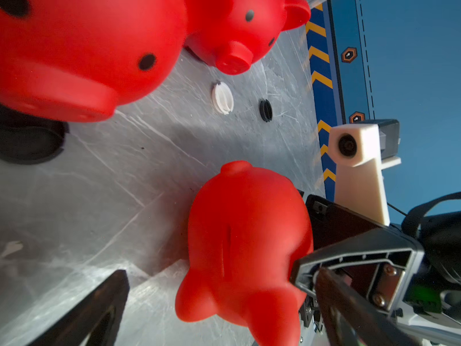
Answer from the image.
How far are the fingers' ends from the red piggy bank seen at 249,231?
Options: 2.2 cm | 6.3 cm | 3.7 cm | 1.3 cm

3.7 cm

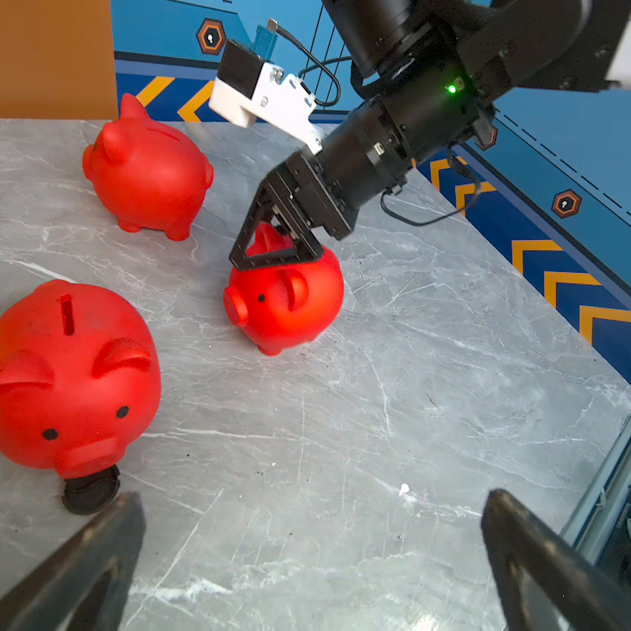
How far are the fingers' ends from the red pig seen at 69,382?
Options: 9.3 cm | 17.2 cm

17.2 cm

